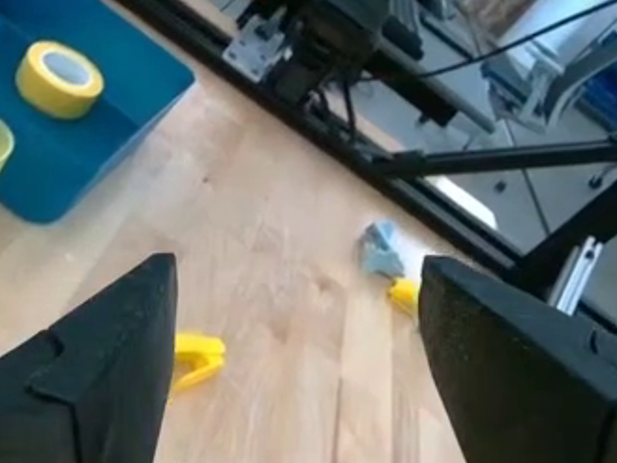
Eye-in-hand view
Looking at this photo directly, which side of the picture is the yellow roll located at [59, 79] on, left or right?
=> left
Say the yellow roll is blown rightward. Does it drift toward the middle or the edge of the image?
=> the middle
